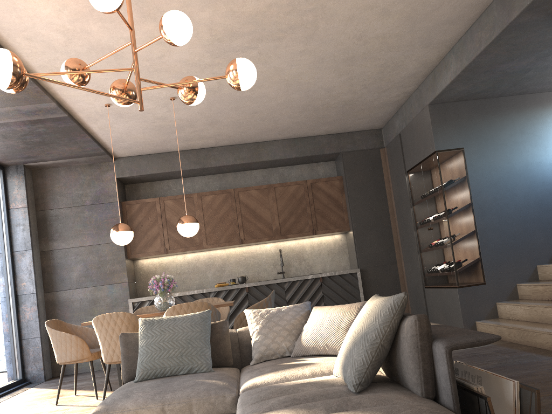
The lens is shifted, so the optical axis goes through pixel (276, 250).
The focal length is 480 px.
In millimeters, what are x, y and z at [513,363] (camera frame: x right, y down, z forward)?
(1933, 917, 3866)

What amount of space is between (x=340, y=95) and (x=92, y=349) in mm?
4063

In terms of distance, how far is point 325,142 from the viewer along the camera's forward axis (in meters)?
7.29

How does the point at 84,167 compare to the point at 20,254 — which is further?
the point at 84,167

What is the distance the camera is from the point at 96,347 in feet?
16.8

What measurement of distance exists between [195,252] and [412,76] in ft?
13.1

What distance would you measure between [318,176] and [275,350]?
4.88 metres

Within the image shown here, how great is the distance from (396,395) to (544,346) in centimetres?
298

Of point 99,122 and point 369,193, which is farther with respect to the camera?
point 369,193

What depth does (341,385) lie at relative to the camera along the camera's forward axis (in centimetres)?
230

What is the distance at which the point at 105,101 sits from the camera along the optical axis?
5072 mm

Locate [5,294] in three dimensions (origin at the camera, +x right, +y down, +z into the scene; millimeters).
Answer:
(-3567, 573, 6281)

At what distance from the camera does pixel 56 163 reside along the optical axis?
22.3 ft

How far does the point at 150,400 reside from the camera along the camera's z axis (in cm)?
268

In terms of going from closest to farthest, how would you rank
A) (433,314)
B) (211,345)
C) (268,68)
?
(211,345)
(268,68)
(433,314)

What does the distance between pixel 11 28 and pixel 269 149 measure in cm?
411

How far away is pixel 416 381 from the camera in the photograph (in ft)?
6.58

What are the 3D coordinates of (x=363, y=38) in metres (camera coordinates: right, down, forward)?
(0.81, -1.98, 4.45)

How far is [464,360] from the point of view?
424 cm

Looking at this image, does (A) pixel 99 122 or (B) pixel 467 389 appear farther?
(A) pixel 99 122

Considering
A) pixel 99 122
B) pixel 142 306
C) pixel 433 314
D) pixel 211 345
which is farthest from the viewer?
pixel 142 306

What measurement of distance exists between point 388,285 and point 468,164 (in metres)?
2.26

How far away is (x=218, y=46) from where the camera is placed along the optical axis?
425 cm
